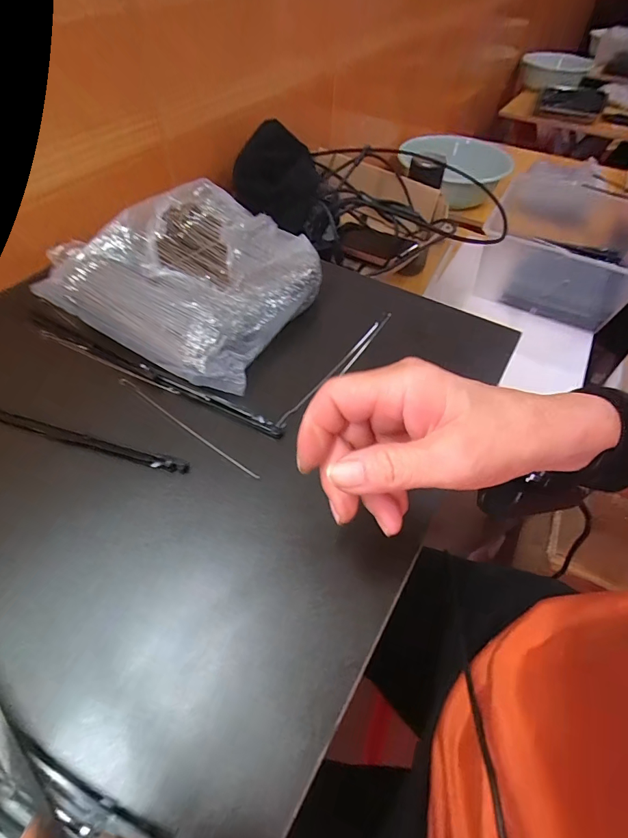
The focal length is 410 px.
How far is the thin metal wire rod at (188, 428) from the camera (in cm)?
33.5
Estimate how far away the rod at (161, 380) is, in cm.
36.6
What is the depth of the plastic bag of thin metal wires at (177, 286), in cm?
40.4
